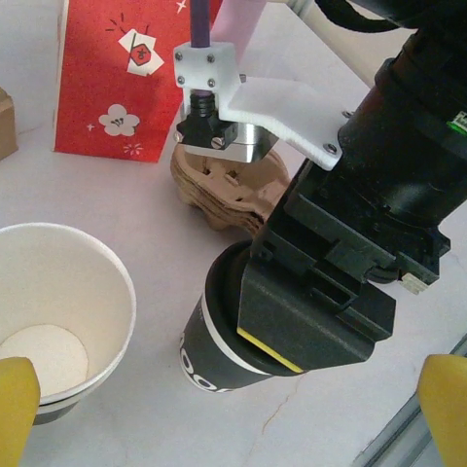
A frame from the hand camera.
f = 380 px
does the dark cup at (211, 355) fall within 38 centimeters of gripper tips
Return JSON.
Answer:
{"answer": true}
